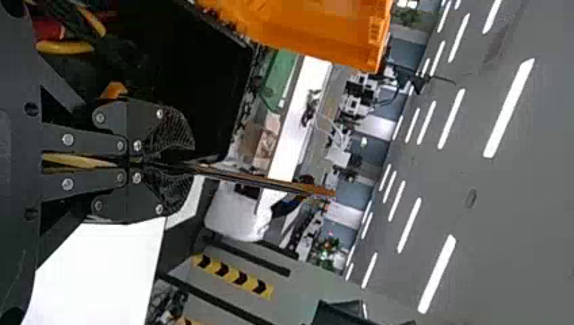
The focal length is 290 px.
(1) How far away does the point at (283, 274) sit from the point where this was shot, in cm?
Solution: 250.2 centimetres from the camera.
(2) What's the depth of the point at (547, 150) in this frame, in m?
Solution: I'd say 2.690 metres.
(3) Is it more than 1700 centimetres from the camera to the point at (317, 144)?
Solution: No.
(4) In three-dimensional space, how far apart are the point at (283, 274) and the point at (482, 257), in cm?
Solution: About 220.0 centimetres.
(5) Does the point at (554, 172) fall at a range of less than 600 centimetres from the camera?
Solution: Yes.
